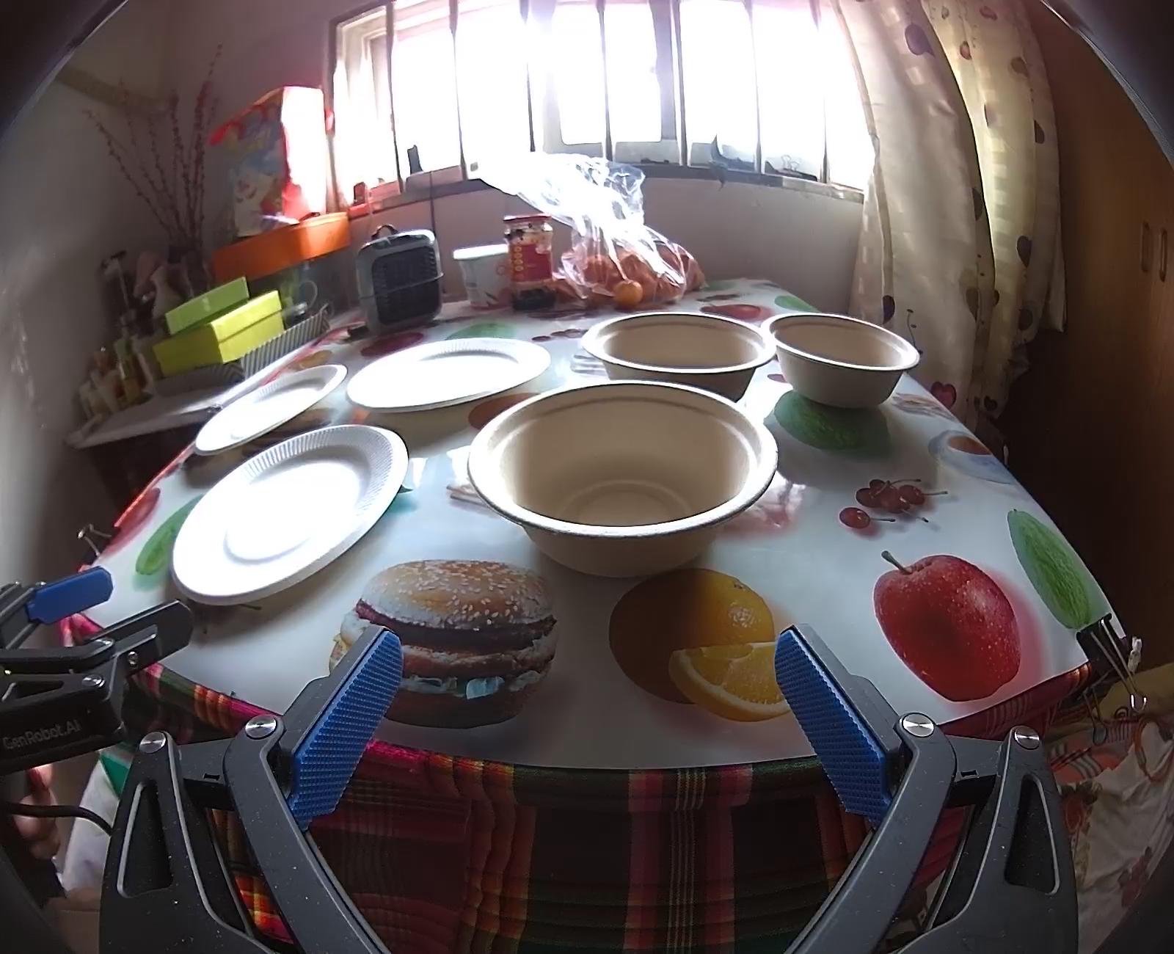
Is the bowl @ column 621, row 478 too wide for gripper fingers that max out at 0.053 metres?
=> Yep.
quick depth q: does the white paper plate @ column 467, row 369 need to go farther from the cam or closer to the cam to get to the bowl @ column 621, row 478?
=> Closer.
